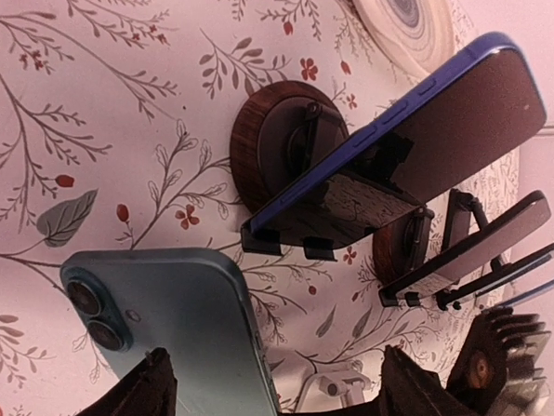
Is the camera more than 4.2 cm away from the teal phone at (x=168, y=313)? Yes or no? Yes.
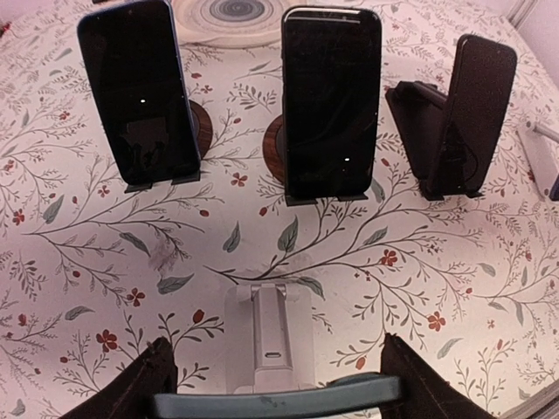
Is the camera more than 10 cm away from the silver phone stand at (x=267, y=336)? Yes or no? Yes.
